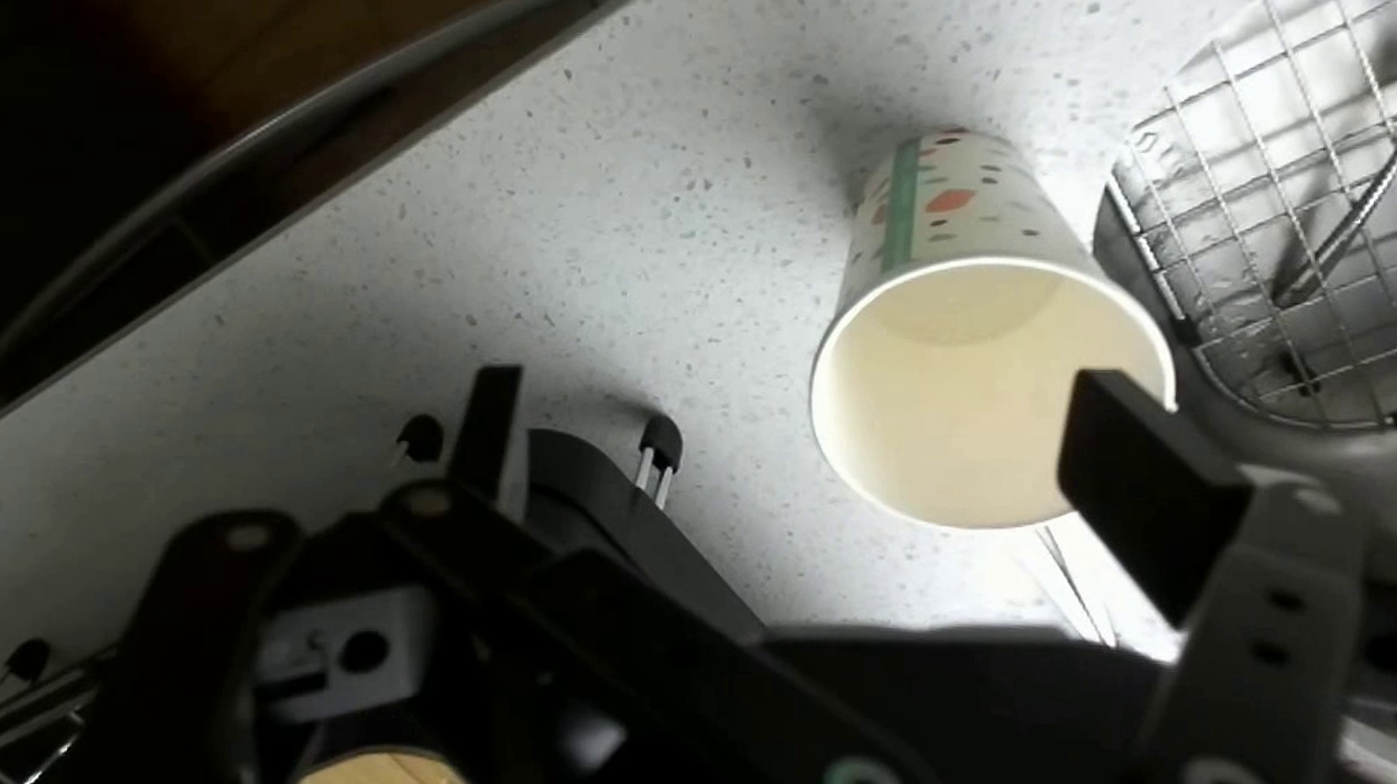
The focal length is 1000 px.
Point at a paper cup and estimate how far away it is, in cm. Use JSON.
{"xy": [983, 308], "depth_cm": 35.9}
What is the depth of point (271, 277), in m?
0.426
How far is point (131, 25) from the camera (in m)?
1.438
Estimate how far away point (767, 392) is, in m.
0.405
